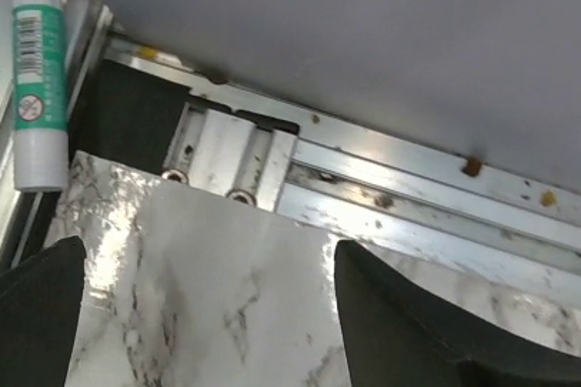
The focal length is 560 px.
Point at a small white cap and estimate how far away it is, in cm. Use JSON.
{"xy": [39, 147], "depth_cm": 20.2}
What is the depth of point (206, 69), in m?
0.263
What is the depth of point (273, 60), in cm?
21.7
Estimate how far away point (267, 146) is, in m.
0.237
